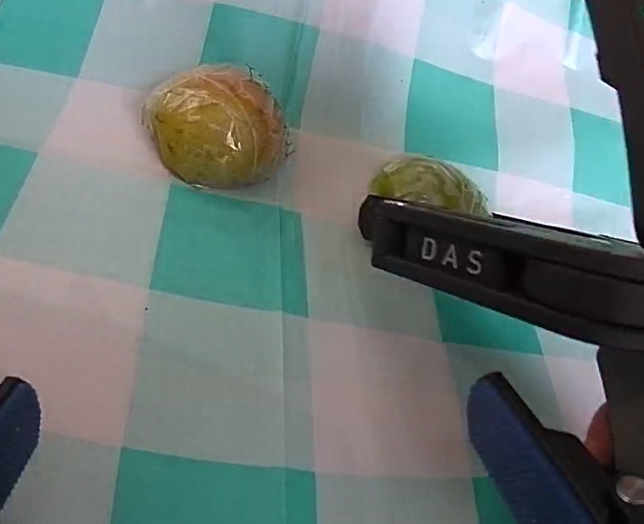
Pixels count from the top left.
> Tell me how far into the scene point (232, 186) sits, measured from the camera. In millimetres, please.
Close to 214 millimetres.
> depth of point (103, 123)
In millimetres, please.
About 214 millimetres.
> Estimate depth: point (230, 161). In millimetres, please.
It's about 207 millimetres away.
